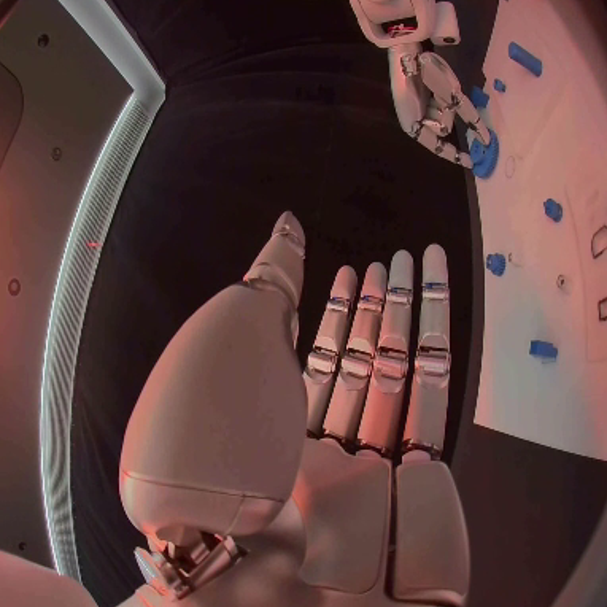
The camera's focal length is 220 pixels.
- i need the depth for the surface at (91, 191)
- I'd estimate 83.8 cm.
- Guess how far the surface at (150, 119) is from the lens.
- Close to 108.7 cm.
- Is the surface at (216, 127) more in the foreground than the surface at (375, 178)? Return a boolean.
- False
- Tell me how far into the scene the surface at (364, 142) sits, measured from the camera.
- It's about 77.9 cm away.
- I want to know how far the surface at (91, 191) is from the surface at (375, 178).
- About 153.9 cm.
